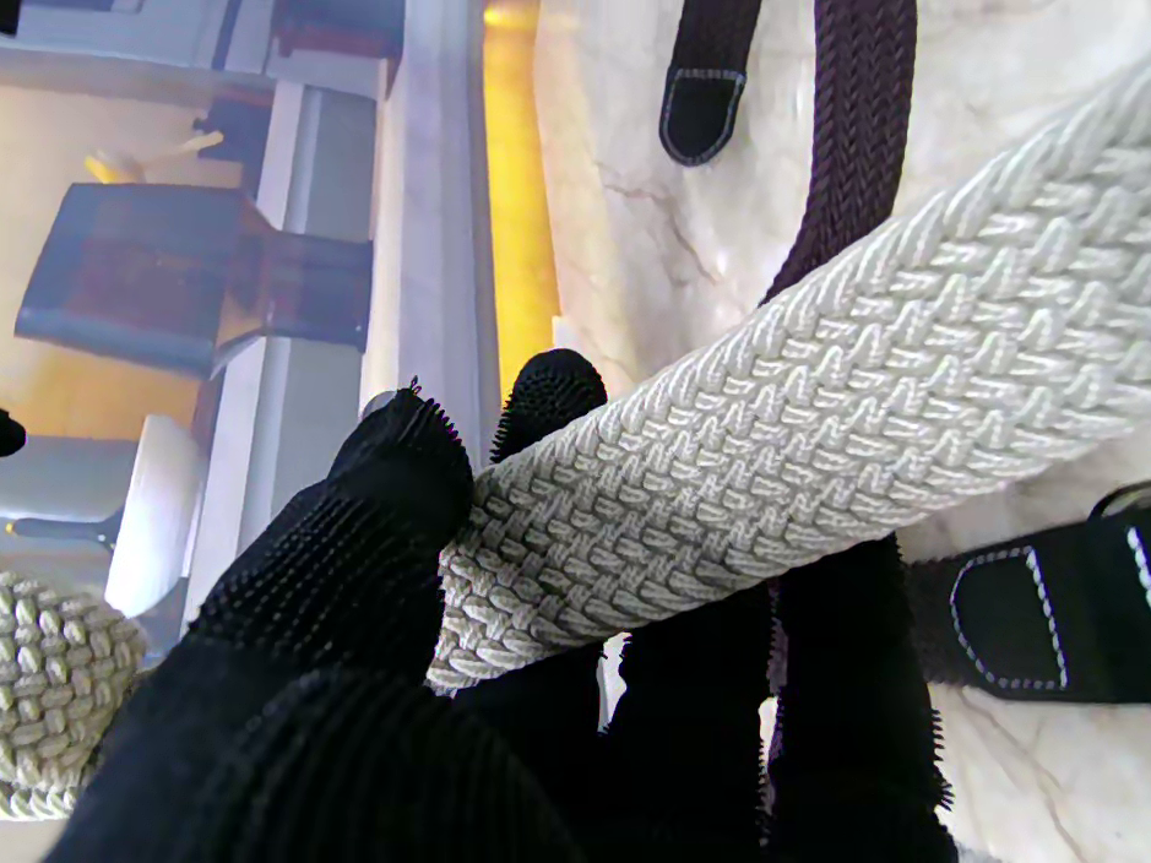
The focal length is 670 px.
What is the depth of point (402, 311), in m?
0.57
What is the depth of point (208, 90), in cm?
64.3
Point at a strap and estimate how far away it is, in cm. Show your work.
Position in the image: (1056, 615)
Edges: (1059, 528), (1101, 703)
Span in the image = sqrt((1101 - 1059)**2 + (703 - 528)**2) = 180 px
Physical span ~ 3.3 cm
Depth = focal length * physical span / span in the image = 670 * 3.3 / 180 = 12.3 cm
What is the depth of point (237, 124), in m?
0.63
